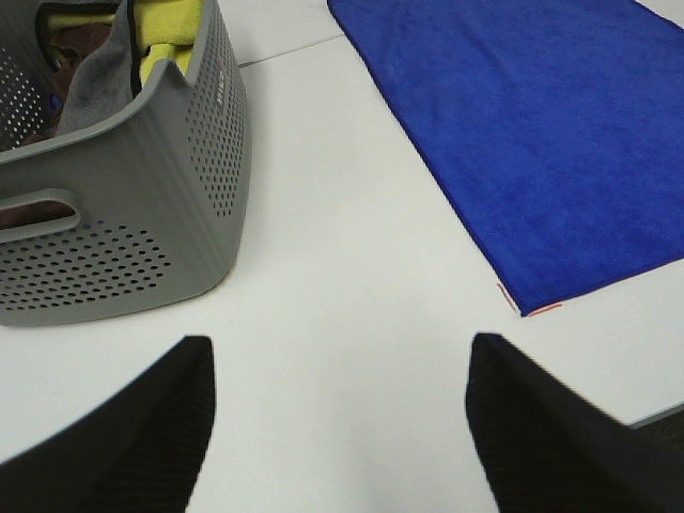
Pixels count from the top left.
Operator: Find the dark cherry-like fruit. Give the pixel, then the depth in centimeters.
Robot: Can't see any dark cherry-like fruit.
Operator: From where this photo was taken, how far away is the spot at pixel (x=638, y=249)?
Robot: About 41.6cm.
